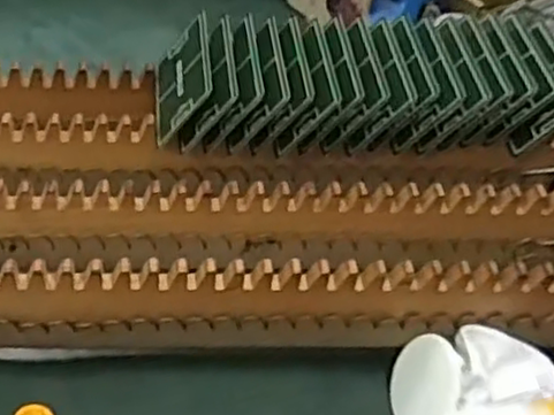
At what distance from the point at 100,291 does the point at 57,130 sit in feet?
0.390

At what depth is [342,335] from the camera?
43.0cm

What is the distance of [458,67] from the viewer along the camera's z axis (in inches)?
18.89

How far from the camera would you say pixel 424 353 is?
0.427 meters

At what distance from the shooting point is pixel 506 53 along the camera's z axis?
1.635ft

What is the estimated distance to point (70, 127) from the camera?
45.3cm

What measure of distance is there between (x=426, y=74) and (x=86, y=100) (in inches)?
8.03

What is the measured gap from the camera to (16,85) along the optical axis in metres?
0.483

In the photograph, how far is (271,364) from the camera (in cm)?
45.8

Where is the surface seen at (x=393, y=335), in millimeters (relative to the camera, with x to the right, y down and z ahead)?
(60, 69, 438)

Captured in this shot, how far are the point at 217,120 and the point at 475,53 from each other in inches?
6.41

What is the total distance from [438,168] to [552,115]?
6.9 cm

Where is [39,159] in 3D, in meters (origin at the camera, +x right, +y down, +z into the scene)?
(-0.142, -0.029, 0.457)

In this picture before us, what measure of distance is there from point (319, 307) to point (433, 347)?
6.2 centimetres

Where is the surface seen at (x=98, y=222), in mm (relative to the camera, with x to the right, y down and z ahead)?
(-99, 8, 426)

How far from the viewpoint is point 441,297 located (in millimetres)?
419

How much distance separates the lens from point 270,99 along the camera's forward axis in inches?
17.42
